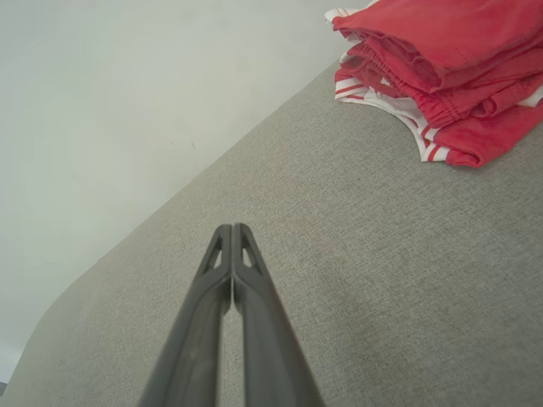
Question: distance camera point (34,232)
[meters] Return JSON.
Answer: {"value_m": 0.668}

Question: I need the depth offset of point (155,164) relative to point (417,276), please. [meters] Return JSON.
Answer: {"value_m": 0.464}

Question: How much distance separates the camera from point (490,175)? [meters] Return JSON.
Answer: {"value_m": 0.175}

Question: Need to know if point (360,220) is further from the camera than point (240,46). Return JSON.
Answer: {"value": false}

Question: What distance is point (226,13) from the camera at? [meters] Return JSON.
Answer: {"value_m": 0.495}

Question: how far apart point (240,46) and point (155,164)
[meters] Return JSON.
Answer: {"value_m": 0.316}

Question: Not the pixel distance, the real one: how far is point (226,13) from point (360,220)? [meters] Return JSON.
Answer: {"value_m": 0.483}

